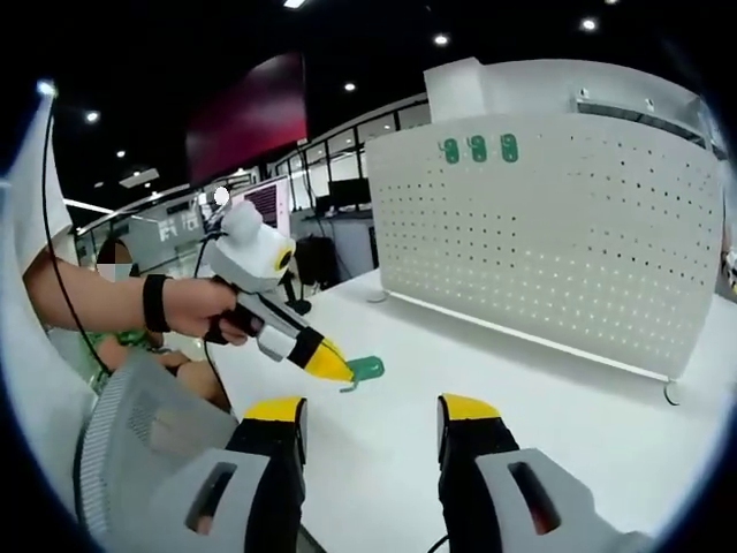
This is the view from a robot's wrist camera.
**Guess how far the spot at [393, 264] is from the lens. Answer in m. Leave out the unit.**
0.557

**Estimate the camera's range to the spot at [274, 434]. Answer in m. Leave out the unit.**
0.067

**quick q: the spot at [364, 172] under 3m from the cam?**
No

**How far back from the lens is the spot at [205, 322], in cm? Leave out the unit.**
21.1

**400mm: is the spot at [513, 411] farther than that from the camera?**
No

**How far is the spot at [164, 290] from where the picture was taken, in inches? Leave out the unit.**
7.2

